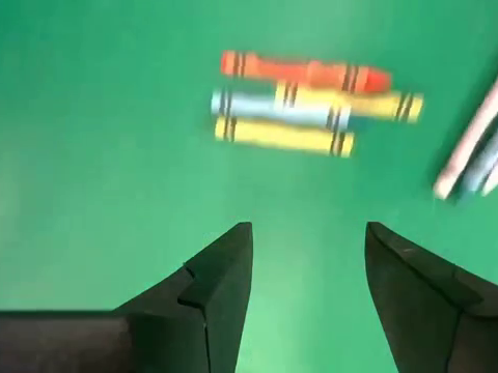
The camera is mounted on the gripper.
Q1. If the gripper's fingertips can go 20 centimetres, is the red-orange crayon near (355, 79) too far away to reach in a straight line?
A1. Nope

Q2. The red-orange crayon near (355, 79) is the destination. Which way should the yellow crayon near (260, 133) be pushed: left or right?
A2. Right

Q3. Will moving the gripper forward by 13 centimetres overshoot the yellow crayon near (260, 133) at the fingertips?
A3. Yep

